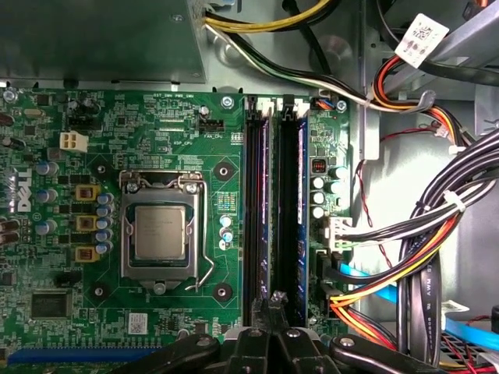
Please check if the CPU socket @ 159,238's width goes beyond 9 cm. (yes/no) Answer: No
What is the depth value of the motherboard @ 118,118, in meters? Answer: 0.190 m
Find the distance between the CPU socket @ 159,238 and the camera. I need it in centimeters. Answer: 18.5 cm
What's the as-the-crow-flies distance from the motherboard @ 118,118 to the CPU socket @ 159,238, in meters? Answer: 0.078 m
